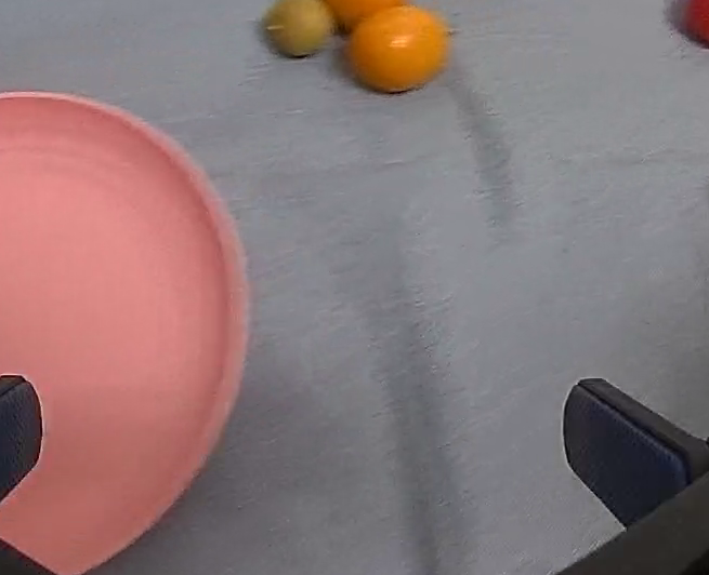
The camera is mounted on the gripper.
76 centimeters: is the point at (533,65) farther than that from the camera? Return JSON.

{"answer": false}

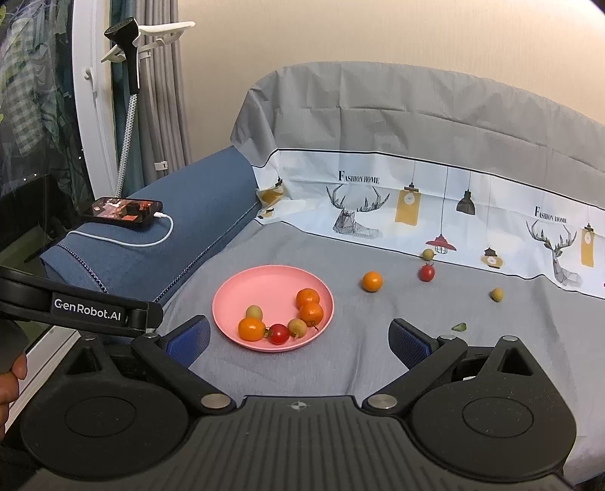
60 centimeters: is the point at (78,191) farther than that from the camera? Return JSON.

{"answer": true}

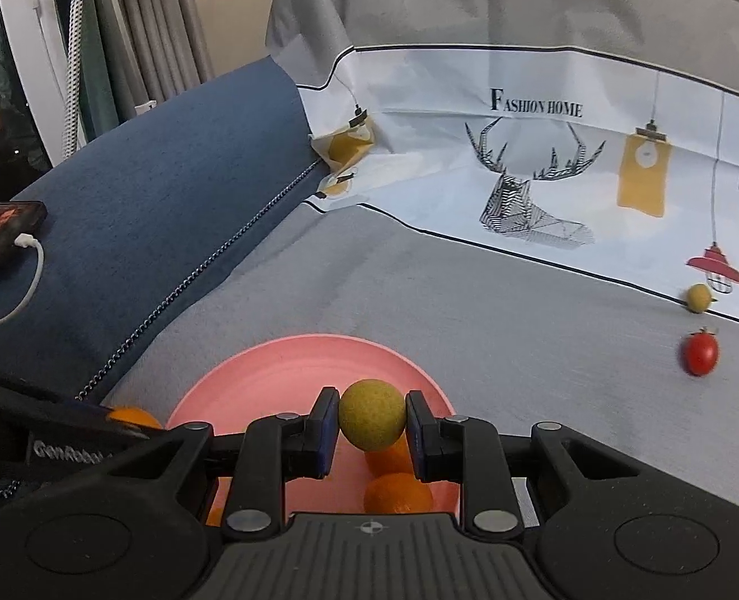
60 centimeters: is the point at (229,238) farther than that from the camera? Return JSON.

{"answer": false}

